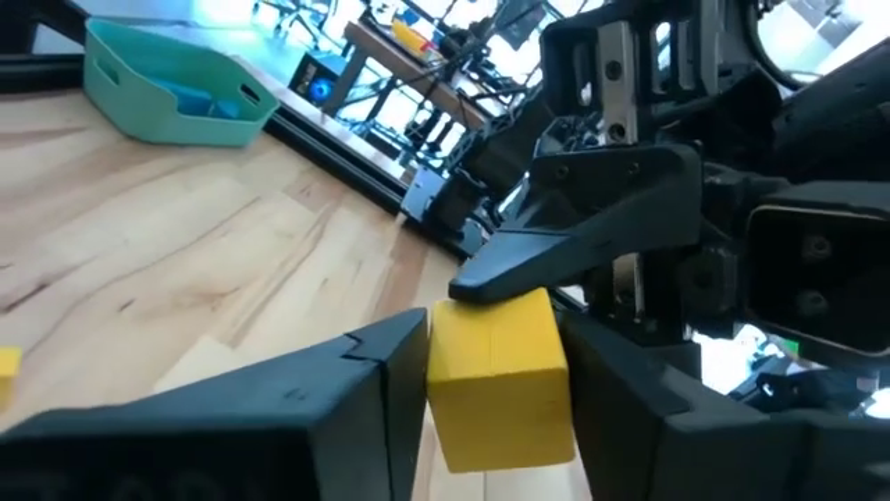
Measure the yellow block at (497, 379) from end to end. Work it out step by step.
Physical span ≈ 3.7 cm
Opposite edges: (491, 305), (505, 469)
Apparent span = √((505 - 491)² + (469 - 305)²) = 165 px
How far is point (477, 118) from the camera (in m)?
1.595
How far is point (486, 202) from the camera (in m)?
0.622
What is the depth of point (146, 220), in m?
0.324
